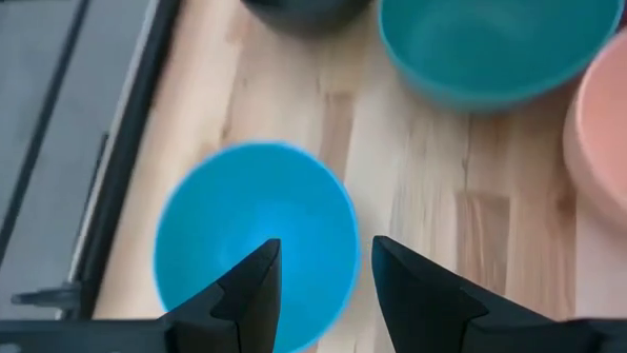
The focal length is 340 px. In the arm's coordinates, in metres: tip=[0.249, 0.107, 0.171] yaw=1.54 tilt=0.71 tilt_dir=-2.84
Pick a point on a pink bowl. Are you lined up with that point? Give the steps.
Pink bowl: pixel (595, 132)
Spot straight below the gripper: (357, 277)
Gap right in the picture ~ 0.180 m
Gap up in the picture ~ 0.109 m
Picture right, in the arm's axes = (cos(yaw), sin(yaw)) = (cos(1.54), sin(1.54)) = (0.031, 1.000)
Picture up, in the arm's axes = (-sin(yaw), cos(yaw)) = (-1.000, 0.031)
Move = gap right * picture right + gap up * picture up = 0.180 * (0.031, 1.000) + 0.109 * (-1.000, 0.031) = (-0.103, 0.183) m
New position = tip + move = (0.249, 0.107) + (-0.103, 0.183) = (0.146, 0.290) m
Length of the move = sqrt((-0.103)**2 + 0.183**2) = 0.210 m
Lined up (within 0.02 m)? 0.210 >= 0.02, so no
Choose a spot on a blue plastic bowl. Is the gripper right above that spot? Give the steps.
Blue plastic bowl: pixel (261, 194)
Spot straight below the gripper: (357, 277)
Gap right in the picture ~ -0.080 m
Gap up in the picture ~ 0.074 m
Picture right, in the arm's axes = (cos(yaw), sin(yaw)) = (cos(1.54), sin(1.54)) = (0.031, 1.000)
Picture up, in the arm's axes = (-sin(yaw), cos(yaw)) = (-1.000, 0.031)
Move = gap right * picture right + gap up * picture up = -0.080 * (0.031, 1.000) + 0.074 * (-1.000, 0.031) = (-0.076, -0.078) m
New position = tip + move = (0.249, 0.107) + (-0.076, -0.078) = (0.173, 0.029) m
Length of the move = sqrt((-0.076)**2 + (-0.078)**2) = 0.109 m
Lined up (within 0.02 m)? 0.109 >= 0.02, so no
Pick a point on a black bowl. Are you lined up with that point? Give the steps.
Black bowl: pixel (303, 17)
Spot straight below the gripper: (357, 277)
Gap right in the picture ~ -0.031 m
Gap up in the picture ~ 0.205 m
Picture right, in the arm's axes = (cos(yaw), sin(yaw)) = (cos(1.54), sin(1.54)) = (0.031, 1.000)
Picture up, in the arm's axes = (-sin(yaw), cos(yaw)) = (-1.000, 0.031)
Move = gap right * picture right + gap up * picture up = -0.031 * (0.031, 1.000) + 0.205 * (-1.000, 0.031) = (-0.206, -0.025) m
New position = tip + move = (0.249, 0.107) + (-0.206, -0.025) = (0.043, 0.082) m
Length of the move = sqrt((-0.206)**2 + (-0.025)**2) = 0.208 m
Lined up (within 0.02 m)? 0.208 >= 0.02, so no
